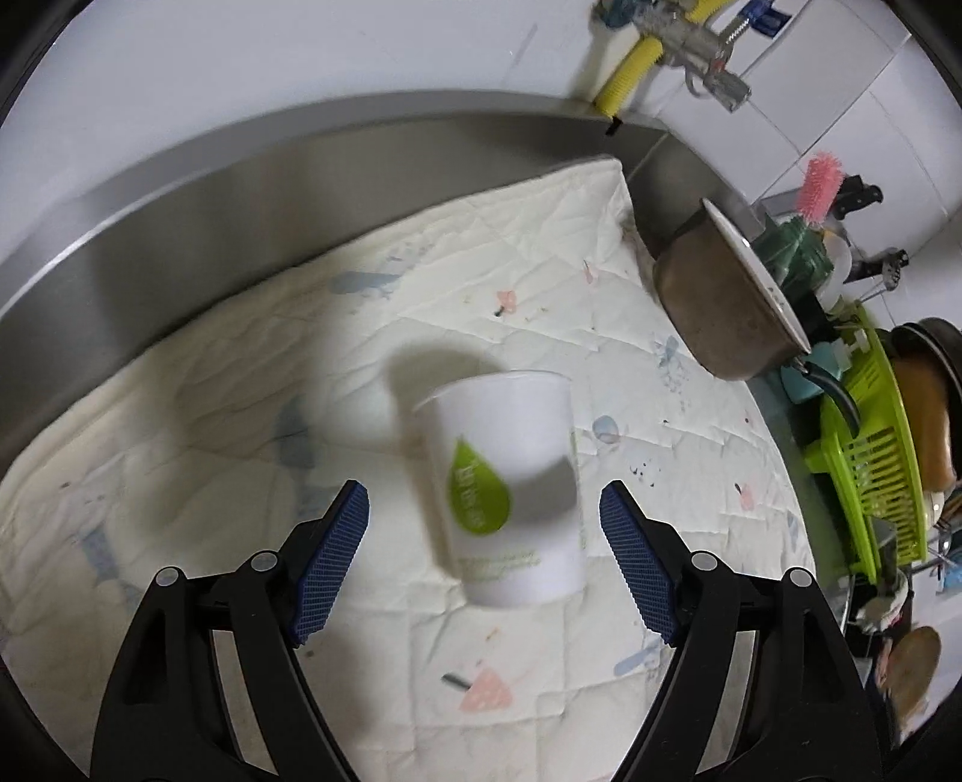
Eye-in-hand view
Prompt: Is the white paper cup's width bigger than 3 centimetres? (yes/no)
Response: yes

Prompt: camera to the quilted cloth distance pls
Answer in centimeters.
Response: 13.2

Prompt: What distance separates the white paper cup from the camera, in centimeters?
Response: 12.3

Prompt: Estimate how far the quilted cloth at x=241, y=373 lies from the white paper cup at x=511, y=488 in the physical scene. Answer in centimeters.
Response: 11.9

